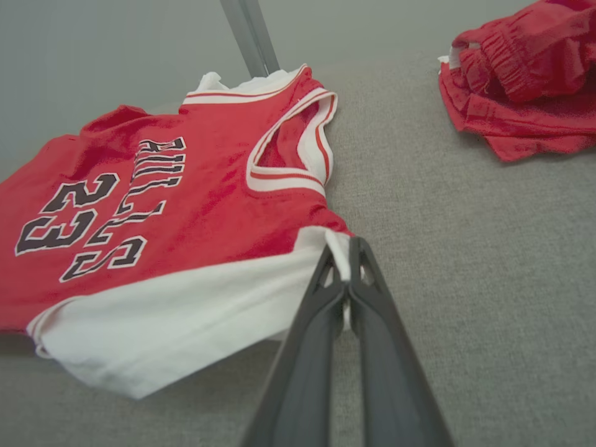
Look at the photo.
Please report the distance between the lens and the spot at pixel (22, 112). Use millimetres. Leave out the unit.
818

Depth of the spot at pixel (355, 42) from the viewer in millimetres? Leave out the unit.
625

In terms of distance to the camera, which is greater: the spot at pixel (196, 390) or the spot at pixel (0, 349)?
spot at pixel (0, 349)

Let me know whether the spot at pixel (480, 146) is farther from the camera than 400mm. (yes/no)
No

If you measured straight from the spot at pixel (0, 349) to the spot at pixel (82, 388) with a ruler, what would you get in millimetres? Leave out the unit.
93

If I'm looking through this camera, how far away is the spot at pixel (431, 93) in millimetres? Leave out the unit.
263

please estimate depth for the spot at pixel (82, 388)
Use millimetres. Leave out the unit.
185

